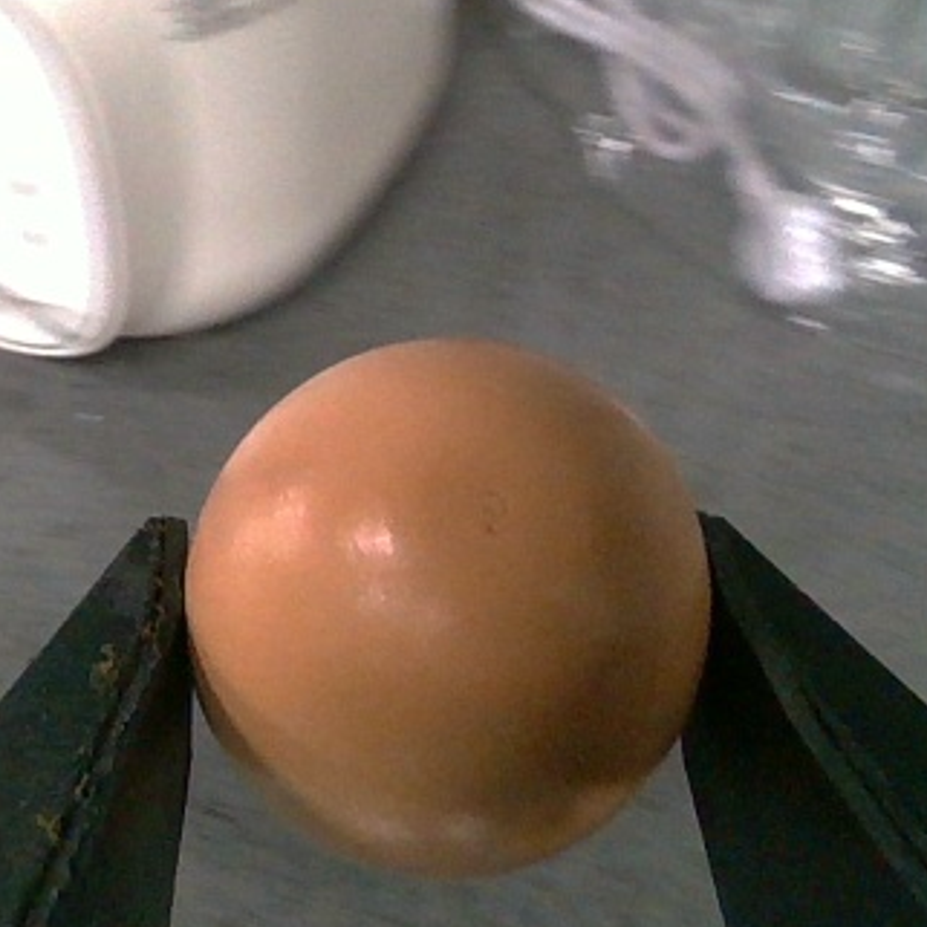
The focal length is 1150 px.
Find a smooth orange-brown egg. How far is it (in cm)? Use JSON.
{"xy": [449, 581], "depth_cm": 7.7}
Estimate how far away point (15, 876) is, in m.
0.06
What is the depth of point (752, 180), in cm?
38.5
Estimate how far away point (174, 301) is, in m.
0.33
